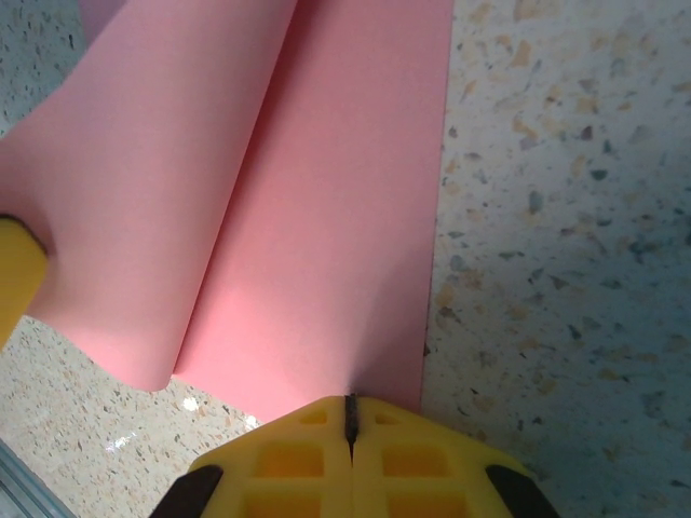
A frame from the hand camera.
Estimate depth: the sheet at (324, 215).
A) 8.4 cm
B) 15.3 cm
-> A
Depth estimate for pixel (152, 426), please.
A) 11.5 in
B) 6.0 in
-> B
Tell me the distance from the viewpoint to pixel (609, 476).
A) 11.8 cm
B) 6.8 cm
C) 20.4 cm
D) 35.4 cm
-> B
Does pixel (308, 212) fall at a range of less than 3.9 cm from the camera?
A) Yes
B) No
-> B
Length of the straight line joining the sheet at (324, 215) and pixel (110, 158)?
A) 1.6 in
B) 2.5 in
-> A
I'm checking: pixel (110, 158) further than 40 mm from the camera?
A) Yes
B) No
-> A
